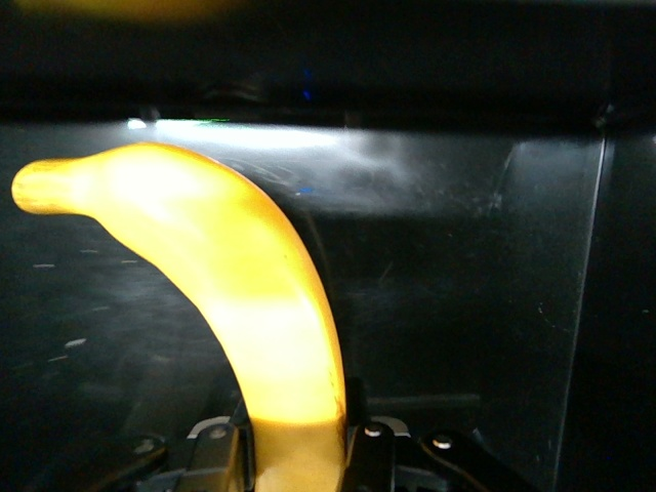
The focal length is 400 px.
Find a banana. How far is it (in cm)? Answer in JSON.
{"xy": [178, 207], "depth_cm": 9.8}
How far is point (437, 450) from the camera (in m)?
0.105
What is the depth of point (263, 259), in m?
0.104
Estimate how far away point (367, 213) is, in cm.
17.6
